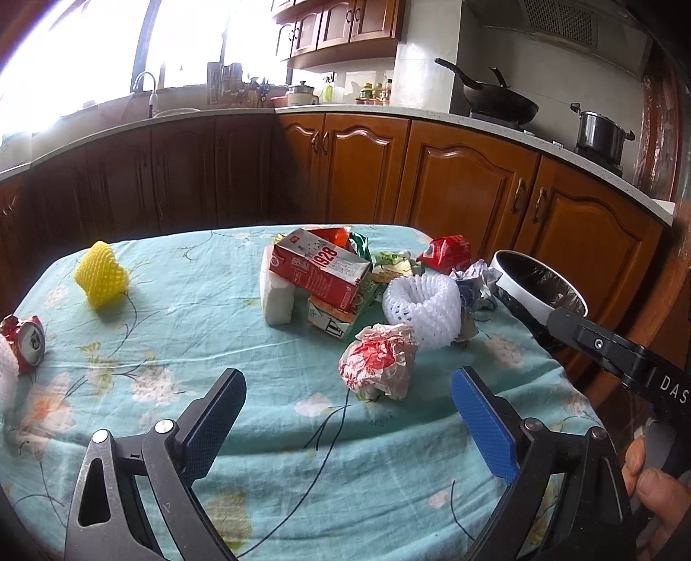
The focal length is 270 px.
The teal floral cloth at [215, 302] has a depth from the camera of 304 mm.
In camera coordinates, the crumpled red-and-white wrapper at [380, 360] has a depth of 197 mm.
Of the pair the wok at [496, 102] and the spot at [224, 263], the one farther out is the wok at [496, 102].
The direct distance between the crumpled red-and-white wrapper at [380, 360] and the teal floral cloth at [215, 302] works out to 220 mm.
